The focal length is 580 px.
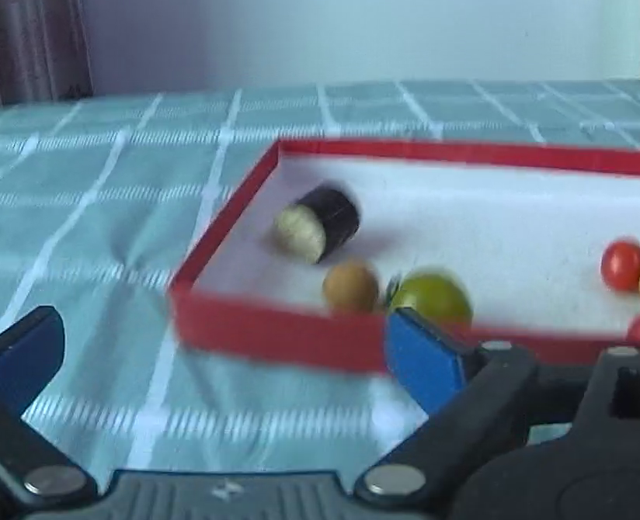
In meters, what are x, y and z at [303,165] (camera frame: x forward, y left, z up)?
(0.390, 0.011, 0.064)

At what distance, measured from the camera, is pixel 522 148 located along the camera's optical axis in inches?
14.34

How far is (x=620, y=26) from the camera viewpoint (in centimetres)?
97.6

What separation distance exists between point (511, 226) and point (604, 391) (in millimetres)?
267

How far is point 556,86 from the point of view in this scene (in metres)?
0.63

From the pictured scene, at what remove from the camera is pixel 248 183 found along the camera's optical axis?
13.00 inches

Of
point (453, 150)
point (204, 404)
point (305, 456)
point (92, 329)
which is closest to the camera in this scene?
point (305, 456)

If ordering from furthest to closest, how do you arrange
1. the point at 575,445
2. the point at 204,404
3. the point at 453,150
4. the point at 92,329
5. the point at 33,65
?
the point at 33,65
the point at 453,150
the point at 92,329
the point at 204,404
the point at 575,445

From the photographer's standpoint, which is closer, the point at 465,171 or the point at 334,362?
the point at 334,362

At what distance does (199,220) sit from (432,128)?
9.40 inches

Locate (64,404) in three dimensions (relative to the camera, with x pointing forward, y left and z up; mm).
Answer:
(216, 101, -62)

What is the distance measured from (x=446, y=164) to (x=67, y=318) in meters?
0.25

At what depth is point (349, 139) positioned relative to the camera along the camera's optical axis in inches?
15.03

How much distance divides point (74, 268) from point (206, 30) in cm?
98.6

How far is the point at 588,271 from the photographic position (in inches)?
11.68

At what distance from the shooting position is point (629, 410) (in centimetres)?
9.0

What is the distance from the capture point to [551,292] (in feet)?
0.93

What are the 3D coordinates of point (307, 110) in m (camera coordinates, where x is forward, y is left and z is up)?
(0.551, 0.010, 0.145)

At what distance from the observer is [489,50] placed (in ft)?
3.51

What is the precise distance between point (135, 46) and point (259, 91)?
731 millimetres

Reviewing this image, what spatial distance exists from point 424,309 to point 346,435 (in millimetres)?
58

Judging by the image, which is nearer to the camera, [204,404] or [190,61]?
[204,404]
